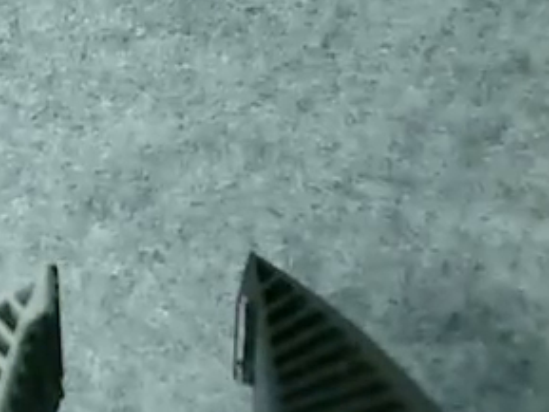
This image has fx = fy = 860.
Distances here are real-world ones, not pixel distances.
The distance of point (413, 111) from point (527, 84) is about 2 cm.
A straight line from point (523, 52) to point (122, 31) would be 8 cm long.
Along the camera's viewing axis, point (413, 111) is 16 cm out.
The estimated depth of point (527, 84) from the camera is 16 cm.
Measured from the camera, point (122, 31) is 17 cm away.
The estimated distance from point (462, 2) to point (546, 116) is 3 cm.
